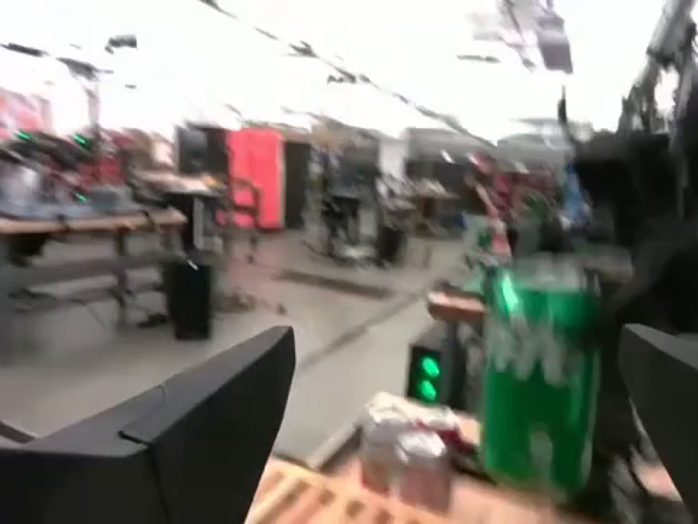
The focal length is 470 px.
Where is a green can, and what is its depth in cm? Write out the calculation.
Pixel: (543, 358)
Edge pixels: (484, 377), (596, 380)
Size in pixels = √((596 − 484)² + (380 − 377)²) = 112 px
Real size ≈ 6.1 cm
Depth = focal length × real size / size in pixels = 470 × 6.1 / 112 = 25.6 cm
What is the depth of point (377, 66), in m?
5.34
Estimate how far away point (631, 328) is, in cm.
10.4
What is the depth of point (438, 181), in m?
5.69
